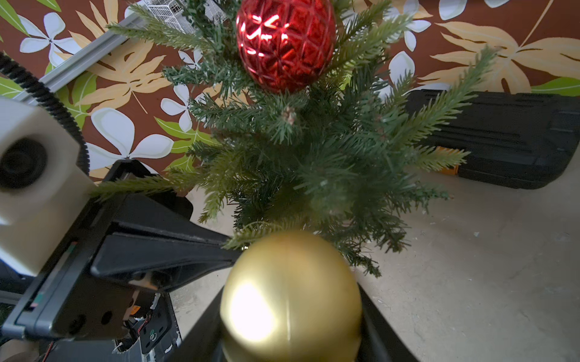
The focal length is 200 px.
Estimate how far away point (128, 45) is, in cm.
53.1
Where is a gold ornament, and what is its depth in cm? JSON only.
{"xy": [290, 298], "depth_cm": 6.6}
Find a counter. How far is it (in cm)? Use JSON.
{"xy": [470, 266], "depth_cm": 28.7}
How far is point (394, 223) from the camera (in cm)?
14.4
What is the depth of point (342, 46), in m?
0.130
